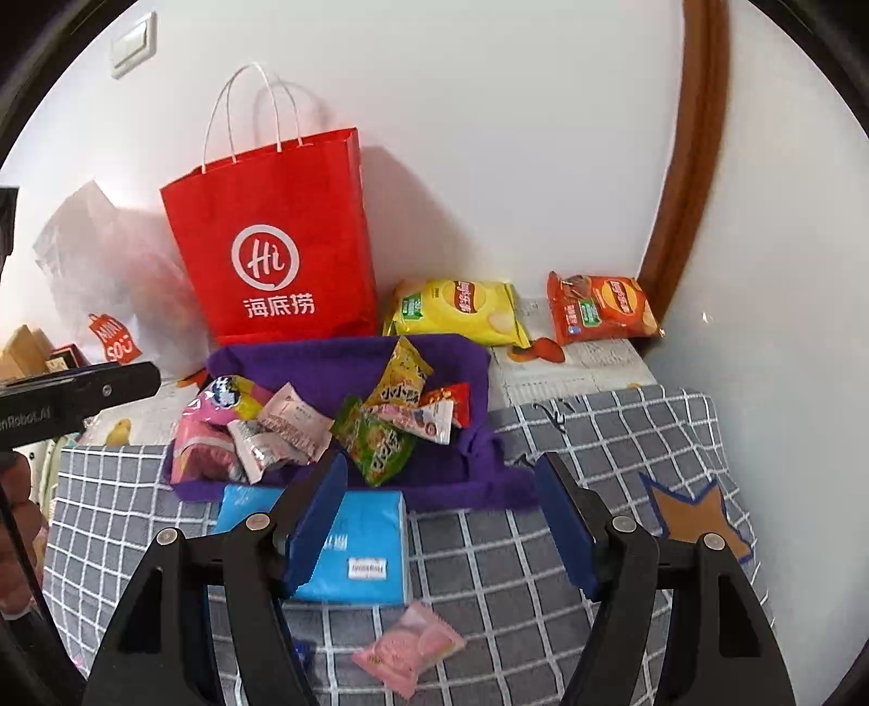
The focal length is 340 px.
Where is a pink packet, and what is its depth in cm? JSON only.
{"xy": [412, 646], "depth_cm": 18.2}
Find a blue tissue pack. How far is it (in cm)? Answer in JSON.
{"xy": [358, 549], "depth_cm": 20.2}
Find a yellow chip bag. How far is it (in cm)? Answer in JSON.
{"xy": [456, 315], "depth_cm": 43.1}
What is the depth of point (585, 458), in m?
0.318
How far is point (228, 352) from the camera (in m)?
0.385
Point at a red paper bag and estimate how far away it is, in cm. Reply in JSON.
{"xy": [277, 244], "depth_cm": 30.9}
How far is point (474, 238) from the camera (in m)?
0.451
